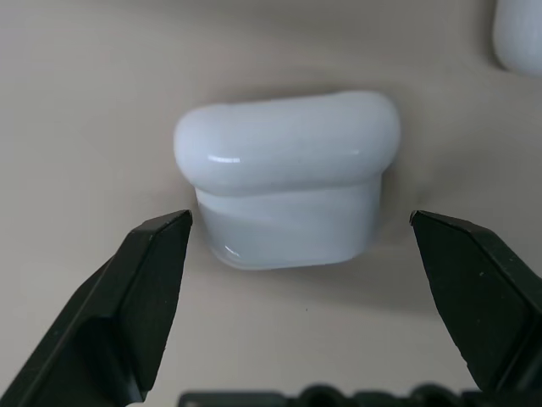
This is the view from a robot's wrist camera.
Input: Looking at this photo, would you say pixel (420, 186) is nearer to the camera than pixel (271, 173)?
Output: No
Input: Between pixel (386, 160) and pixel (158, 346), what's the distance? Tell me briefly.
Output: As the crow flies, pixel (386, 160) to pixel (158, 346) is 66 millimeters.
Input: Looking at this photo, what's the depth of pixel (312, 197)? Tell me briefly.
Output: From the lens, pixel (312, 197) is about 84 millimeters away.
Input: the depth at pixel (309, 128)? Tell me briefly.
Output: From the viewpoint of this photo, pixel (309, 128) is 72 millimeters away.
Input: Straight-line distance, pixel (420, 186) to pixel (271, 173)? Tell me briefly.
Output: Measured point to point, pixel (420, 186) and pixel (271, 173) are 49 millimeters apart.
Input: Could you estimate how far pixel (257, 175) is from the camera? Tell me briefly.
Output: The range from the camera to pixel (257, 175) is 75 millimeters.
